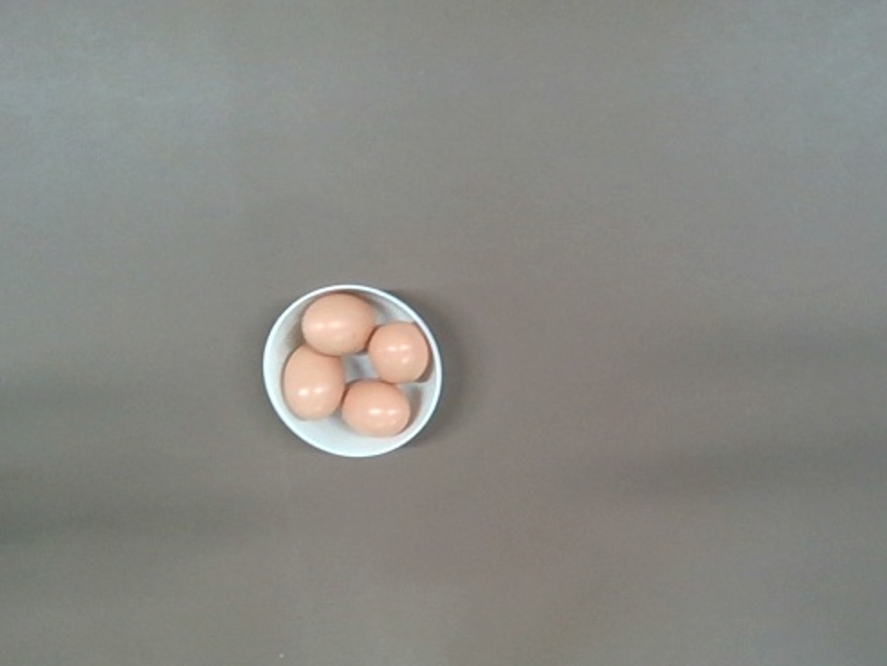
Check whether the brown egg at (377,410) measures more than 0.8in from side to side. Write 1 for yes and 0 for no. 1
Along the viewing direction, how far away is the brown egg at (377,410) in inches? 18.9in.
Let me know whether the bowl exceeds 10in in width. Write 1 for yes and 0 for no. 0
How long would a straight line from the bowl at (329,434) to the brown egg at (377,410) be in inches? 1.7in.
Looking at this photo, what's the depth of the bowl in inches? 19.5in.
